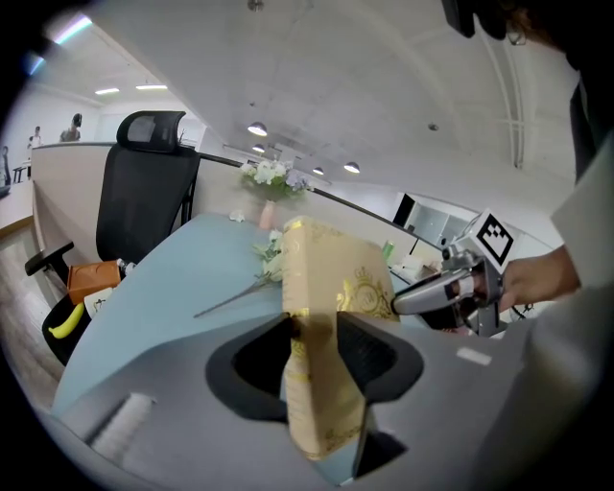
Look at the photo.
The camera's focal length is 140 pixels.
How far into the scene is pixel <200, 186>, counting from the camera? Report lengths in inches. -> Around 20.9 in
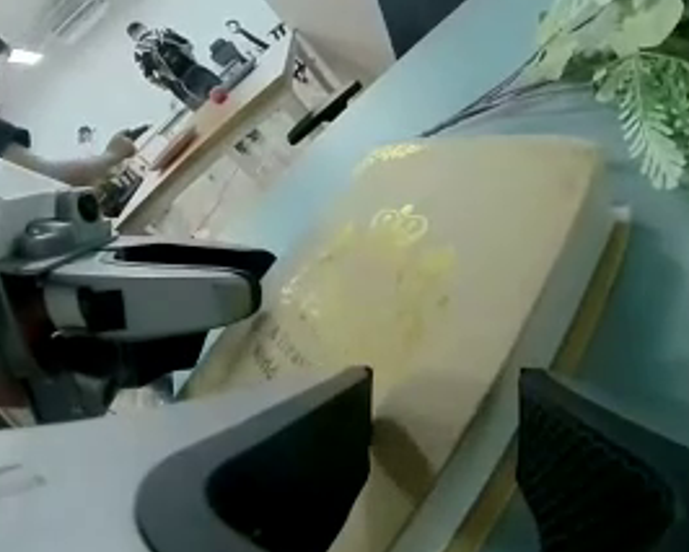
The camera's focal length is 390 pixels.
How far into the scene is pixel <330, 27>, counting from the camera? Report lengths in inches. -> Around 56.6 in
